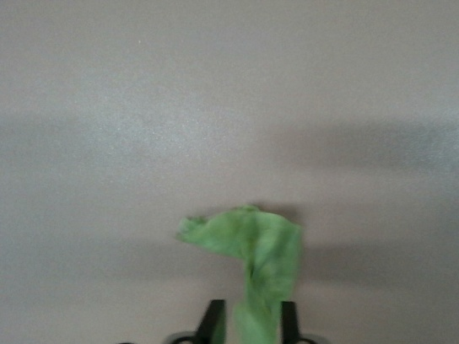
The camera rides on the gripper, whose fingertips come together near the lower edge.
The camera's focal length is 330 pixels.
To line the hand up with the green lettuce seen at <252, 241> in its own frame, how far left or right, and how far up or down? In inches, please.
0.1 in left, 1.4 in up.
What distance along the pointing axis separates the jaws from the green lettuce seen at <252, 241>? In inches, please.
2.0 in forward.
